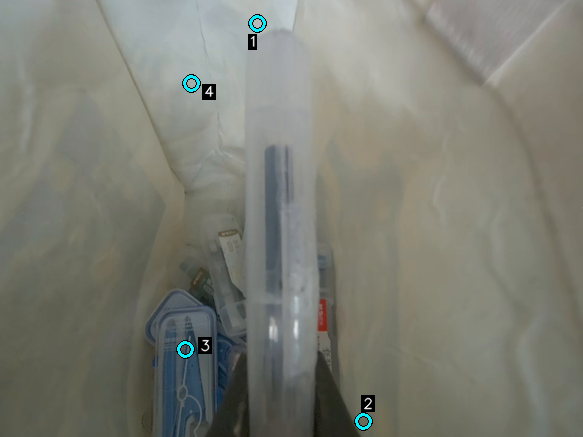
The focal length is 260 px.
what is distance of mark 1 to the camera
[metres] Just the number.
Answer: 0.173
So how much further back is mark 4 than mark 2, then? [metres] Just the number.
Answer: 0.049
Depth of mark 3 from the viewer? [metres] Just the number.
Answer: 0.214
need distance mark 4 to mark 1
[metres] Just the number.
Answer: 0.077
